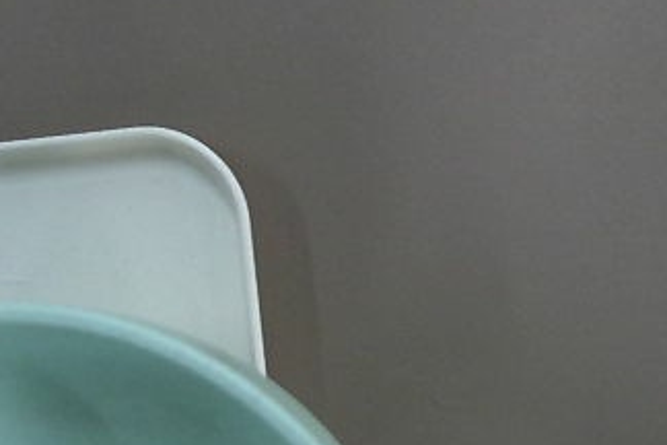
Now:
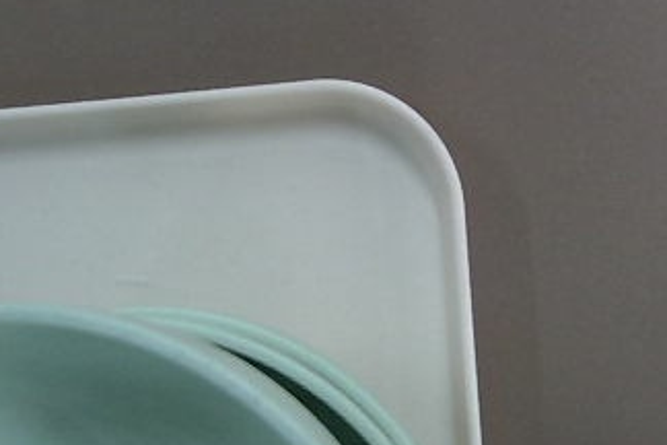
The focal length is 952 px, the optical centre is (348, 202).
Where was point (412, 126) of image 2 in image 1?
[209, 161]
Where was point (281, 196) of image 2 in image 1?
[119, 214]
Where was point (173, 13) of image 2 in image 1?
[37, 76]
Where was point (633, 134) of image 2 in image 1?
[379, 163]
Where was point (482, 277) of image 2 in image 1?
[272, 272]
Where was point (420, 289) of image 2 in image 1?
[225, 283]
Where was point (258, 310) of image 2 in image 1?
[106, 301]
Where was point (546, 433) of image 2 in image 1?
[324, 390]
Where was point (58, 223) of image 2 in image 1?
out of view
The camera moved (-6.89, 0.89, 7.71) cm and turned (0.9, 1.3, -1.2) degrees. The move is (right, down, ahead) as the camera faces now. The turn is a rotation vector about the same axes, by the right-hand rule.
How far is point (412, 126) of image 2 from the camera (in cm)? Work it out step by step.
In image 1: (209, 161)
Lens distortion: small
Corrected for the turn = (209, 161) rotated by (-0.9, -1.3, 1.2) degrees = (188, 173)
Parallax in x = 188 - 412 = -224 px
Pixels from centre = 188 - 348 = -160 px
Depth = (focal length · move right - pixels from centre · move ahead) / parallax = (952 · (-6.89) - (-160) · 7.71) / (-224) = (-6559.28 - (-1233.6)) / (-224) = -5325.68 / (-224) = 23.8 cm
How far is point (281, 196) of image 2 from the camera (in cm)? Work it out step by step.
In image 1: (119, 214)
Lens distortion: small
Corrected for the turn = (119, 214) rotated by (-0.9, -1.3, 1.2) degrees = (96, 224)
Parallax in x = 96 - 281 = -185 px
Pixels from centre = 96 - 348 = -252 px
Depth = (focal length · move right - pixels from centre · move ahead) / parallax = (952 · (-6.89) - (-252) · 7.71) / (-185) = (-6559.28 - (-1942.92)) / (-185) = -4616.36 / (-185) = 25.0 cm
